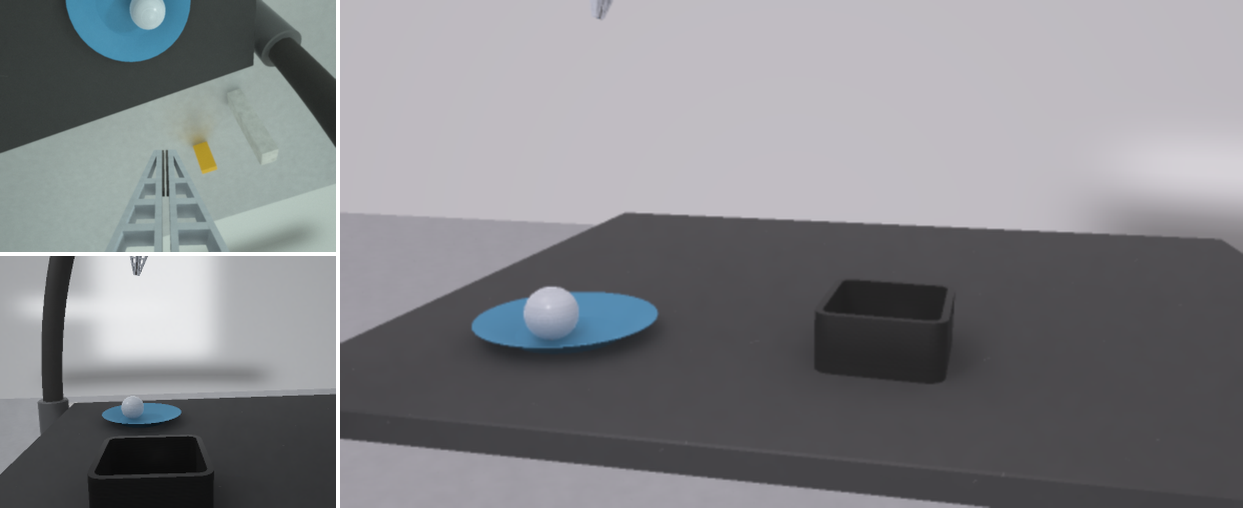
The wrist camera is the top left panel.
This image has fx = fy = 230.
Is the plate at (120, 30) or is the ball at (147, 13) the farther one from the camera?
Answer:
The plate is further away.
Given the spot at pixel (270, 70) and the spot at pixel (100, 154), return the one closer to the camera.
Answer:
Looks like the spot at pixel (270, 70).
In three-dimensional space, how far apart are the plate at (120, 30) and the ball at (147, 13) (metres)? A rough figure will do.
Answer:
Straight line: 0.09 m.
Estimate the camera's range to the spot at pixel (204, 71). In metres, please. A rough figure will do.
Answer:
Maybe 0.53 m.
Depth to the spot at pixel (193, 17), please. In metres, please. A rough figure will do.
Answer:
Maybe 0.43 m.
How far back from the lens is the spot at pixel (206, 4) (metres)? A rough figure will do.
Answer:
Approximately 0.42 m.
